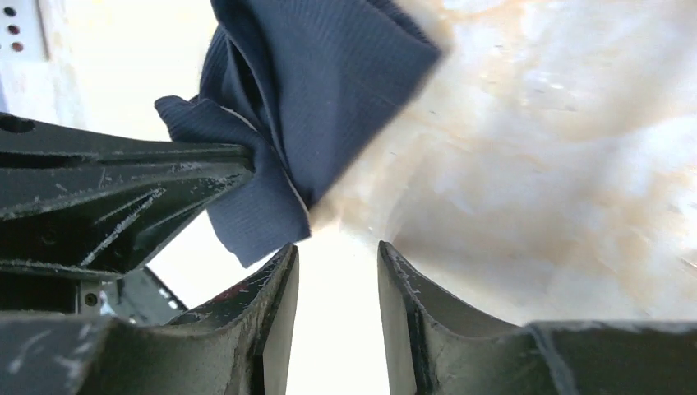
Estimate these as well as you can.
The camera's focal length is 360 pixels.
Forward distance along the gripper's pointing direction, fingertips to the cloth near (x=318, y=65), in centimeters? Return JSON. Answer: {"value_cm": 4.4}
